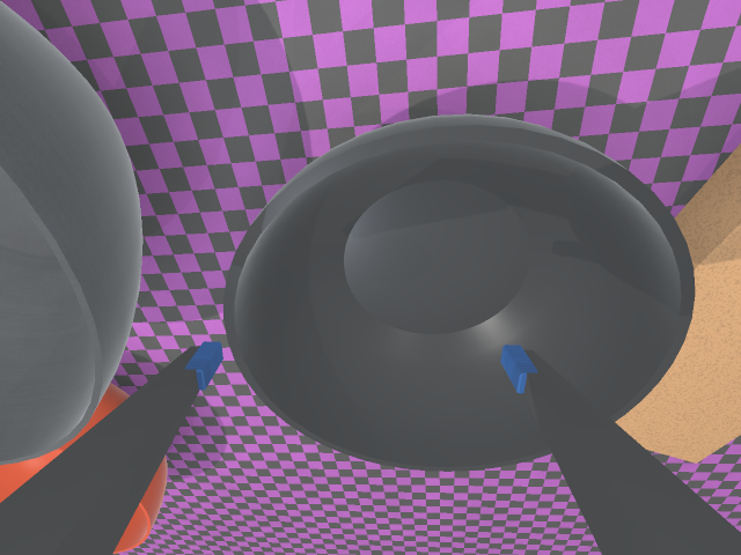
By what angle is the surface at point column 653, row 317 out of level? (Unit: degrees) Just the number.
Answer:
82
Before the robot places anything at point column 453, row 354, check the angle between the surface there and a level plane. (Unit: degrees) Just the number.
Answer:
37
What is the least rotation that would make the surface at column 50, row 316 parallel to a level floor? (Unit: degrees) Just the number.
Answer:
62
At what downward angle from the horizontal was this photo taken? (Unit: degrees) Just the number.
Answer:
54
